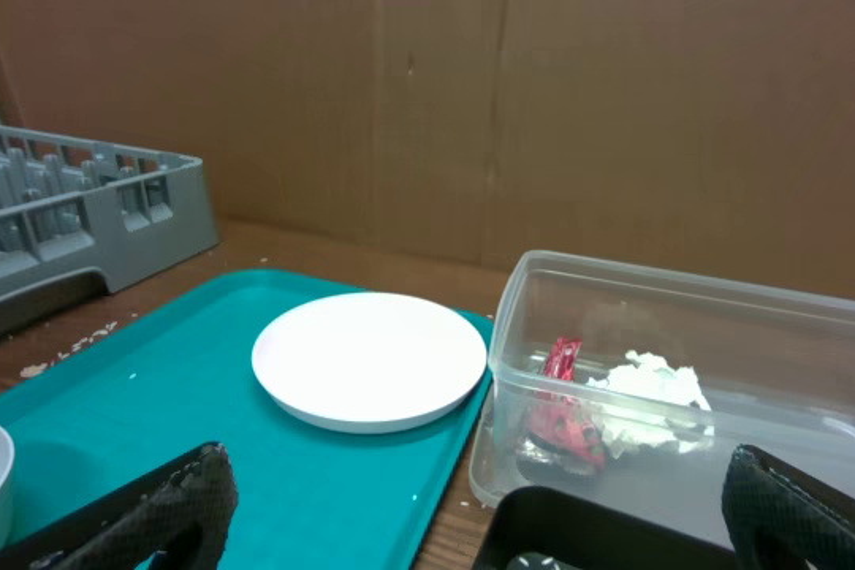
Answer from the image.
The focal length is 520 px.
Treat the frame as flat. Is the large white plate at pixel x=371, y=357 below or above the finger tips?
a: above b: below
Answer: a
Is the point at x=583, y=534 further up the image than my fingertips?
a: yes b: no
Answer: b
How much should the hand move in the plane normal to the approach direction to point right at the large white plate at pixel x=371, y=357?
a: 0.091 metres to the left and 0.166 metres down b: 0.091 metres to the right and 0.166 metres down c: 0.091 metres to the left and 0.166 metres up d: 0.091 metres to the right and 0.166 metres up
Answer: a
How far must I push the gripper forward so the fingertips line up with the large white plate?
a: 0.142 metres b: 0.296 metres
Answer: b
